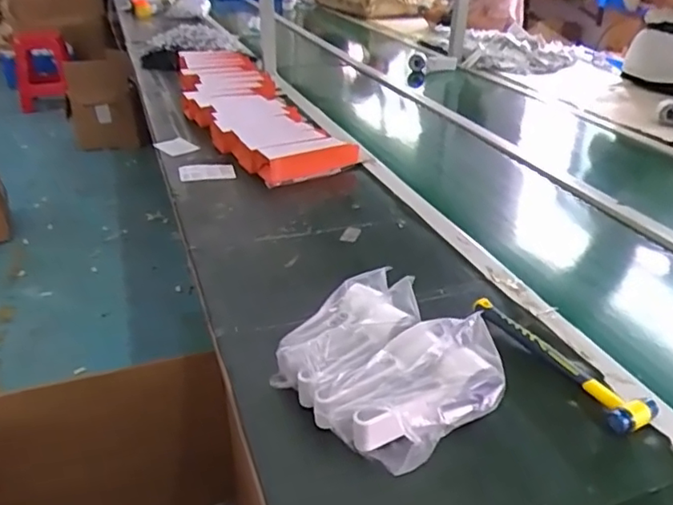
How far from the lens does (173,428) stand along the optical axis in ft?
2.934

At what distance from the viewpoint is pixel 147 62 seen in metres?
1.963

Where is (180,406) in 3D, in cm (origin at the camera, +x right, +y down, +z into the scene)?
(-23.1, 22.7, 88.4)

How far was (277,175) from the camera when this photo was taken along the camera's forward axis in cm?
119.2

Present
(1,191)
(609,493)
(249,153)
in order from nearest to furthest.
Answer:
(609,493)
(249,153)
(1,191)

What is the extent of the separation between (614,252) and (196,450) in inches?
70.84

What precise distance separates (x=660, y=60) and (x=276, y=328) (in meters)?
1.595

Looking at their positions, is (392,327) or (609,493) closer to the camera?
(609,493)

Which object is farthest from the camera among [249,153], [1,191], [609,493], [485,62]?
[1,191]

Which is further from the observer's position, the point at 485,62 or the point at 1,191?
the point at 1,191

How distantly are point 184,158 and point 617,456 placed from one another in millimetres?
1024

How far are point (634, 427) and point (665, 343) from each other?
73.69 inches

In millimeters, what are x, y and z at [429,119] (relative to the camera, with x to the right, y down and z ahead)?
(278, -399, 1793)

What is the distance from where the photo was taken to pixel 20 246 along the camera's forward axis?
245.7 centimetres

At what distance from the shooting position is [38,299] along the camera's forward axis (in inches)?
85.38

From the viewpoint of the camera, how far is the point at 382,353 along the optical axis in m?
0.634

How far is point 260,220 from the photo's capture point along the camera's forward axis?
3.356ft

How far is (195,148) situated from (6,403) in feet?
2.229

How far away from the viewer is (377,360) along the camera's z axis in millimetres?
630

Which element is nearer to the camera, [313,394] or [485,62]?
[313,394]

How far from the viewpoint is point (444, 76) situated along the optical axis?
214.5cm

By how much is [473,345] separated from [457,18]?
1.849 metres

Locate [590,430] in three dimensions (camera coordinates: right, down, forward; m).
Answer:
(0.262, 0.184, 0.615)
